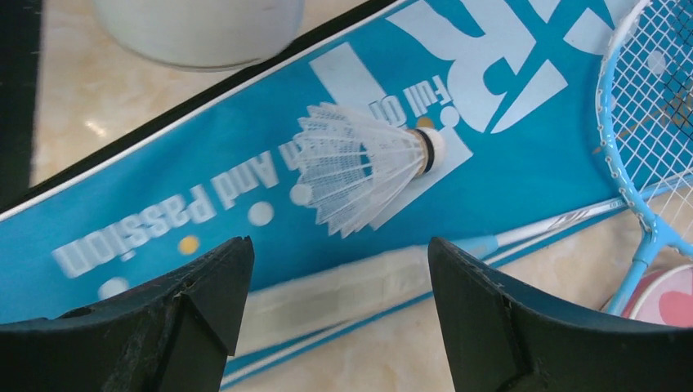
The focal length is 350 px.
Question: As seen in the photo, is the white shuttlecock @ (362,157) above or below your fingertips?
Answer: Above

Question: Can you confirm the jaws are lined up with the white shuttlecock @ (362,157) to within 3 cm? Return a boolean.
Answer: True

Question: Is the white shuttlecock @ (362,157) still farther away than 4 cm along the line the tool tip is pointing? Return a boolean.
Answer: True

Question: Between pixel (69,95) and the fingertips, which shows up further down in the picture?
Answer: The fingertips

